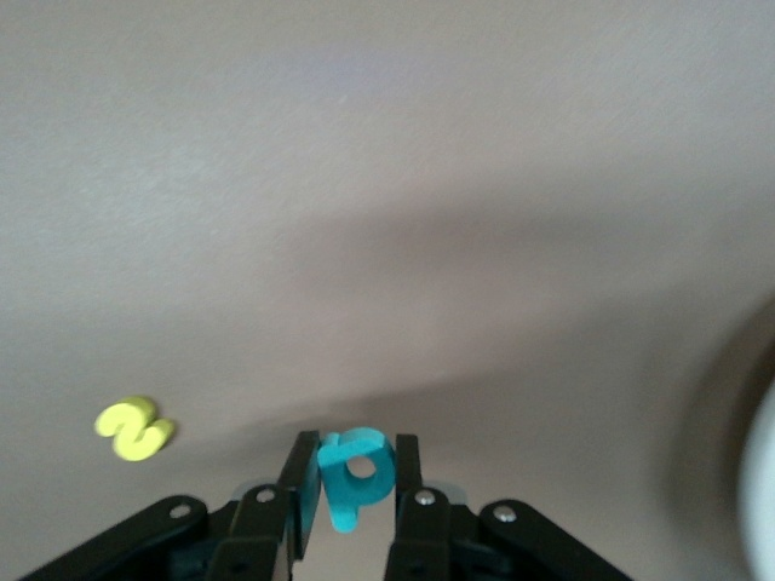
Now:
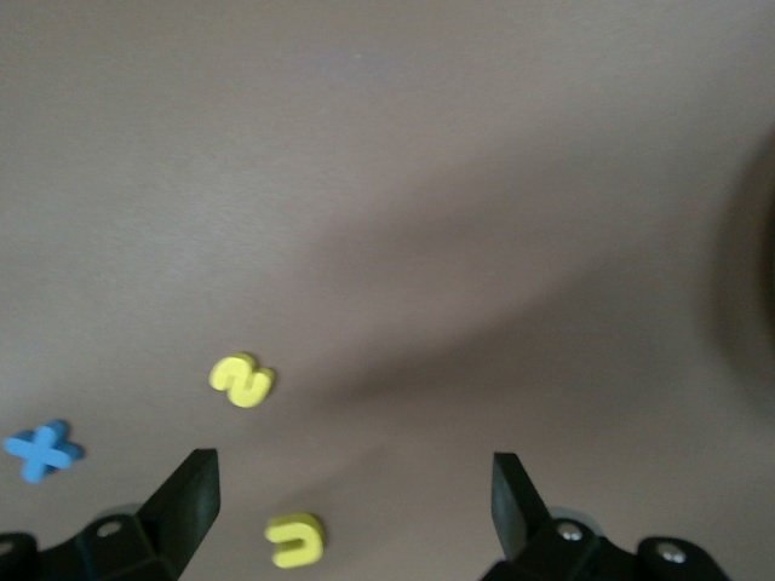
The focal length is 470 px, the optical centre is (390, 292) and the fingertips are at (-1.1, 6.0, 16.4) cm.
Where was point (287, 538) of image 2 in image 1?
out of view
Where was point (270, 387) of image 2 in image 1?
[164, 443]
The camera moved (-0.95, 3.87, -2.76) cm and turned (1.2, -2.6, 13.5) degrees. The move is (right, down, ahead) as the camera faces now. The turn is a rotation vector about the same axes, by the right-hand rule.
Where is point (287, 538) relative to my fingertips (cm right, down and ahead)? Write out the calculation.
Match in image 1: out of view, so can't triangulate
Depth ≈ 22.4 cm
Right of the camera = (x - centre x) × depth / focal length = (287 - 390) × 22.4 / 470 = -4.9 cm
Down from the camera = (y - centre y) × depth / focal length = (538 - 292) × 22.4 / 470 = 11.7 cm
From the fingertips = (right, down, depth) - fingertips = (-4.9, 11.7, 22.4) - (-1.1, 6.0, 16.4) = (-3.8, 5.7, 6.0) cm
Between the fingers? no
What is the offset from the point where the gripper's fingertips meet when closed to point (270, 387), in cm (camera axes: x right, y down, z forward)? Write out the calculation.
Match in image 1: (164, 443)
Lens distortion: small
Without the rotation = (164, 443) rotated by (-1.2, 2.6, -13.5) degrees = (230, 497)
Shift in y = 497 - 387 = 110 px
Pixels from centre = 497 - 292 = 205 px
Depth = (focal length × move down - pixels from centre × move ahead) / shift = (470 × 3.87 - 205 × (-2.76)) / 110 = (1818.9 - (-565.8)) / 110 = 2384.7 / 110 = 21.7 cm
Right of the camera = (x - centre x) × depth / focal length = (270 - 390) × 21.7 / 470 = -5.5 cm
Down from the camera = (y - centre y) × depth / focal length = (387 - 292) × 21.7 / 470 = 4.4 cm
From the fingertips = (right, down, depth) - fingertips = (-5.5, 4.4, 21.7) - (-1.1, 6.0, 16.4) = (-4.4, -1.6, 5.3) cm
Between the fingers? no
